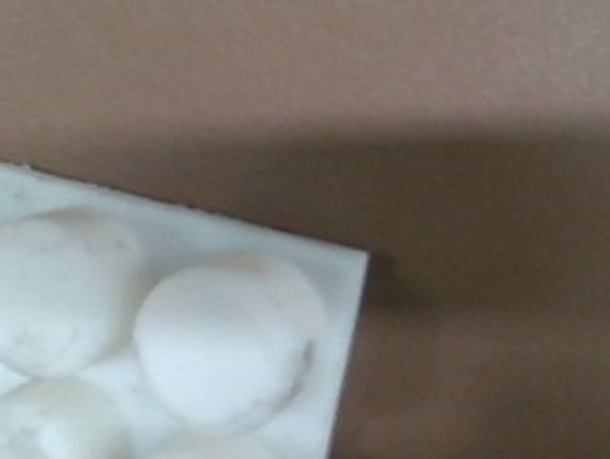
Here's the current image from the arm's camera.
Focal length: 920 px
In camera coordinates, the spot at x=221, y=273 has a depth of 5.6 inches.
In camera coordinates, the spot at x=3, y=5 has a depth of 6.5 inches.
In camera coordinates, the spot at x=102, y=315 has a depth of 5.8 inches.
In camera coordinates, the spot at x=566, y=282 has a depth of 5.6 inches.
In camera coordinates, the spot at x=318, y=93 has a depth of 5.9 inches.
